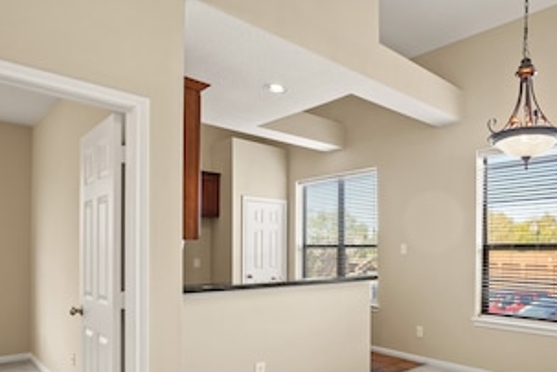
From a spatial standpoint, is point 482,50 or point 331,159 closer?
point 482,50

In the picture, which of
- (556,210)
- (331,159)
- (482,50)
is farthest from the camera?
(331,159)

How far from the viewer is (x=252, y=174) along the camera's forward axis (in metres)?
6.78

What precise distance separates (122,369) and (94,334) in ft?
1.50

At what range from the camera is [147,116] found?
2628 millimetres

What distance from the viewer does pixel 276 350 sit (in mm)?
3479

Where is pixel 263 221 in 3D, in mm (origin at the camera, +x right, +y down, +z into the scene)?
(-129, 541, 6786)

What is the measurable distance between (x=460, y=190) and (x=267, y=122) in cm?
207

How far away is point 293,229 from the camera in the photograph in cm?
690

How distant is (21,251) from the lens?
5966 mm

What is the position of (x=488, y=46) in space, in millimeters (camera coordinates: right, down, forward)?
(2068, -1370, 4311)

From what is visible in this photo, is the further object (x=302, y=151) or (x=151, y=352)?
(x=302, y=151)

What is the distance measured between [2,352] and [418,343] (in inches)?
178

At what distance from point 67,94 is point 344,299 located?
2.53 m

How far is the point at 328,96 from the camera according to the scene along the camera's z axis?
3908mm

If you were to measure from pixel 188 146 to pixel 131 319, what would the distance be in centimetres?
125

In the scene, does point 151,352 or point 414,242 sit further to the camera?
point 414,242

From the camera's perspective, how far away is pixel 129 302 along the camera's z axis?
252cm

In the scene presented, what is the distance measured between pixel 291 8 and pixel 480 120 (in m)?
2.23

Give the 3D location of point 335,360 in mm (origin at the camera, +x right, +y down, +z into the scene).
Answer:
(500, 1506, 3814)

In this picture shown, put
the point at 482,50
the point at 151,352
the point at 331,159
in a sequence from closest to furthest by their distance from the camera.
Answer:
the point at 151,352 → the point at 482,50 → the point at 331,159

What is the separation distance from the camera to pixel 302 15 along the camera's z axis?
3.14m

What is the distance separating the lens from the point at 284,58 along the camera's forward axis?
130 inches
